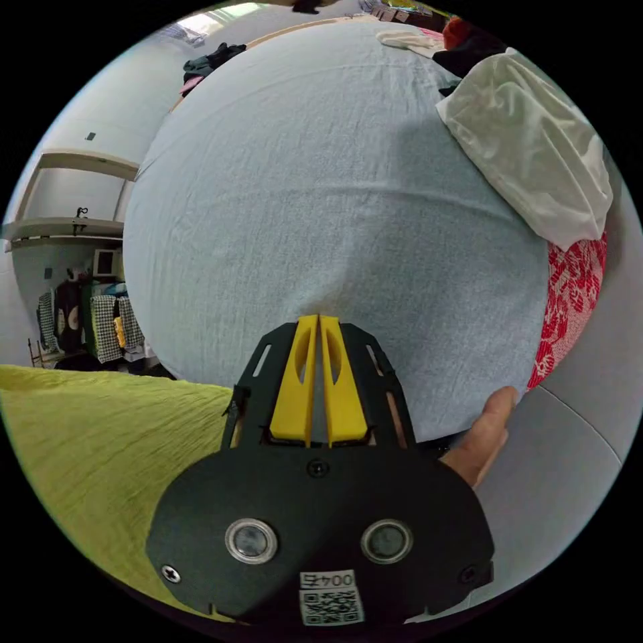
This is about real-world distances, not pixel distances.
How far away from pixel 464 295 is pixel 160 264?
2.011ft

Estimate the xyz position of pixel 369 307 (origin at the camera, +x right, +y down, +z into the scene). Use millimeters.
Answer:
(56, -23, 222)

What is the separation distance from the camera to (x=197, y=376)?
343mm

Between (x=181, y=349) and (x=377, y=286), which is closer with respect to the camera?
(x=377, y=286)

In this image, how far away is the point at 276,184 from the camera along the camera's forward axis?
9.27 inches

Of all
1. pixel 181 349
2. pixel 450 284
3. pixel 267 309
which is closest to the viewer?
pixel 450 284

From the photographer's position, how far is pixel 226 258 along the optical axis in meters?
0.279

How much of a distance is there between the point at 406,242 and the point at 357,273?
0.072 metres

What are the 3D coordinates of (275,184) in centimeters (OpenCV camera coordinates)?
(-7.4, -21.9, 23.6)

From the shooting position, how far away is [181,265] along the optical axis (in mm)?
320

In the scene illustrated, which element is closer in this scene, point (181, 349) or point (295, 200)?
point (295, 200)

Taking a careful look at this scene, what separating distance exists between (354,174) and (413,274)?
0.515 ft

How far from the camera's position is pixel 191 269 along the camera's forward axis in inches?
12.19

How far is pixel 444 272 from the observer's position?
7.42 inches

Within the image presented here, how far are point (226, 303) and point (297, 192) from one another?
0.206 metres

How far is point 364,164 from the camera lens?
195mm

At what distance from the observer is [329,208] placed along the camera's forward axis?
21.9cm

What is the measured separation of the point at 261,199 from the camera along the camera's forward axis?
0.808ft

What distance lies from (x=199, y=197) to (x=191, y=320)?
26.1cm

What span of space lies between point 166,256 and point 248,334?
1.051 ft

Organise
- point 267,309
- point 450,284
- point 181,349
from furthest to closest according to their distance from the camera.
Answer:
point 181,349
point 267,309
point 450,284

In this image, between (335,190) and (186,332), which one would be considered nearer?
(335,190)

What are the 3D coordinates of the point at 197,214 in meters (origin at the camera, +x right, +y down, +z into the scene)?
(-0.259, -0.229, 0.292)
